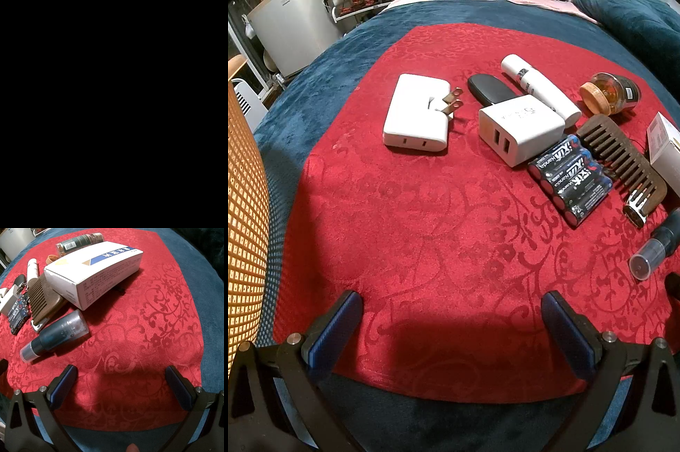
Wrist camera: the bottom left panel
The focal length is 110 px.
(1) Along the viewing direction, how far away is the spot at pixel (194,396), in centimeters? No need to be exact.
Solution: Estimated at 5 centimeters.
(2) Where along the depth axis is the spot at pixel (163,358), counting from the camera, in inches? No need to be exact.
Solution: 4 inches.
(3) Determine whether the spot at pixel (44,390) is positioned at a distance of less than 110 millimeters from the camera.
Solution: Yes.
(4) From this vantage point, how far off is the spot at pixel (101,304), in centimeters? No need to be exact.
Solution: That's 12 centimeters.
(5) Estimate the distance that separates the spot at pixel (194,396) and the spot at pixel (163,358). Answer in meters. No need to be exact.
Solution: It's about 0.06 meters.
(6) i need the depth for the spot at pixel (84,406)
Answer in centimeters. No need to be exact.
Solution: About 9 centimeters from the camera.
